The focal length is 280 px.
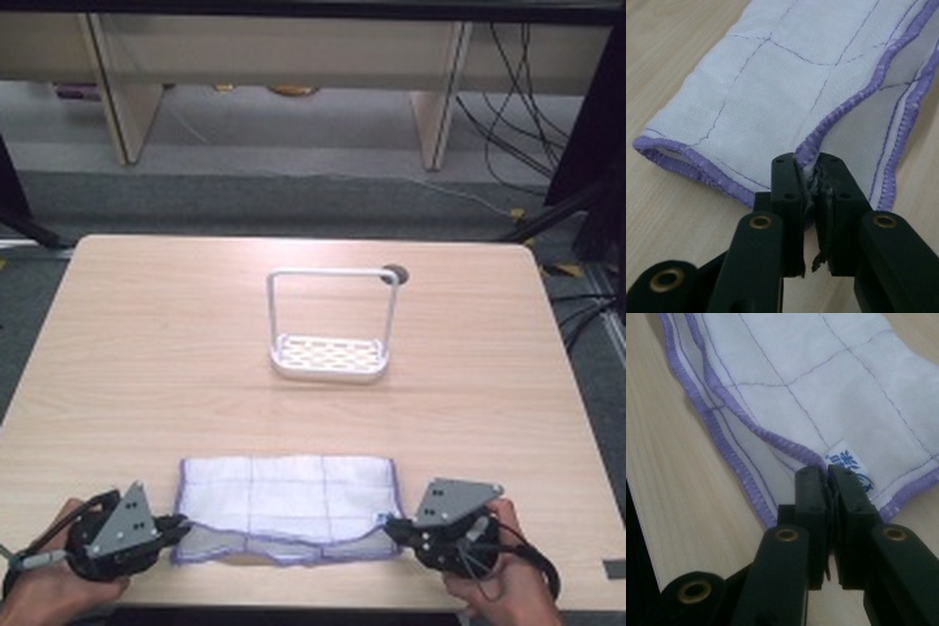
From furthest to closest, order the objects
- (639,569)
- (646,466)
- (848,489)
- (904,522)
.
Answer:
1. (639,569)
2. (646,466)
3. (904,522)
4. (848,489)

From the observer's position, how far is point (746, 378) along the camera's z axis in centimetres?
16.0

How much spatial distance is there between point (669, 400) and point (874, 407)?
11.4 centimetres

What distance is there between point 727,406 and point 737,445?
0.074ft

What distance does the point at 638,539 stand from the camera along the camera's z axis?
0.221m

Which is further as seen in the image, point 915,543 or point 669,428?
point 669,428

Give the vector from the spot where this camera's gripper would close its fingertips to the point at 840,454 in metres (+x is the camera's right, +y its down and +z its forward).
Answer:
(0.012, -0.013, 0.017)

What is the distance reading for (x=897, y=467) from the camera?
0.120 meters

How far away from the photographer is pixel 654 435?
155 mm

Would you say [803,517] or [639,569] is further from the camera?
[639,569]

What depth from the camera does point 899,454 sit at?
0.121 metres

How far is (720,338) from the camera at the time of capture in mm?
168

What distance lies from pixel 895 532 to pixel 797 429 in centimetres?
8.2

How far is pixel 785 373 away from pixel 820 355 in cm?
2.5

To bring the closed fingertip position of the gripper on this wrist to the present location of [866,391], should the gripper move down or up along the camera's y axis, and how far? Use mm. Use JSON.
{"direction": "up", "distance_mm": 47}

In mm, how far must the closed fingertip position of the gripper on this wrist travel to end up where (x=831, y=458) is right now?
21

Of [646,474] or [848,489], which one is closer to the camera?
[848,489]

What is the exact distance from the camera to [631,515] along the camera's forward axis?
0.227m

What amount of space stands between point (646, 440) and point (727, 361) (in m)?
0.062

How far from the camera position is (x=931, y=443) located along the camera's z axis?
12.1cm

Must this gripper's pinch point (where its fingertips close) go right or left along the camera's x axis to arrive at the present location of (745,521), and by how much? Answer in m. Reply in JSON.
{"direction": "left", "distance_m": 0.032}

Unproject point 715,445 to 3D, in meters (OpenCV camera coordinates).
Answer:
(-0.035, -0.013, 0.152)

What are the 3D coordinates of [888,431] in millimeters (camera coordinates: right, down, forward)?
(49, -18, 127)

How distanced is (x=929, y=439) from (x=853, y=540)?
72 mm

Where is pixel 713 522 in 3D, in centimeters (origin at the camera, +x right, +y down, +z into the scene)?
(-3.2, 2.5, 13.4)

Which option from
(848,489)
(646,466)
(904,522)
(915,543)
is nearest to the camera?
(915,543)

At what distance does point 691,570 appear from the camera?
4.91 inches
